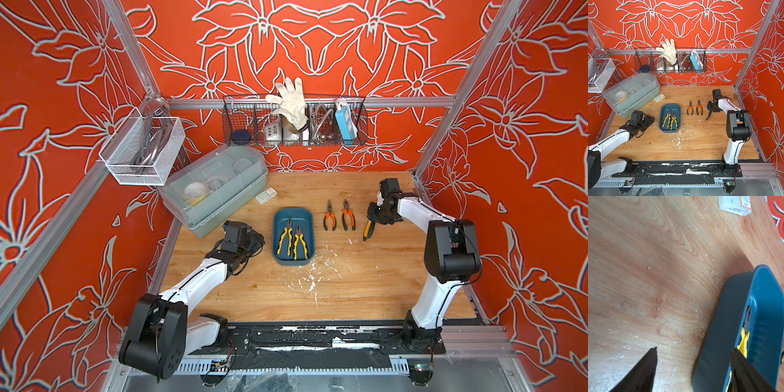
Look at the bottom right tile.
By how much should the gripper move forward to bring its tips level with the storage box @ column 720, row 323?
7.2 cm
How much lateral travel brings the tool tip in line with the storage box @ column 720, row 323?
Right 4.6 cm
